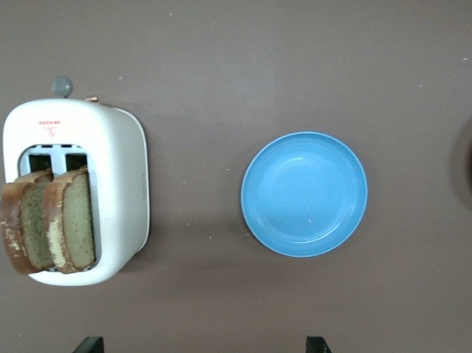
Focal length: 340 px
> What's the minimum gripper opening that fits around the blue plate?
~7.9 inches
> which is deeper the white toaster or the blue plate
the blue plate
> What's the straight distance from the white toaster at (x=115, y=194) over to the blue plate at (x=303, y=194)?
~11.6 inches
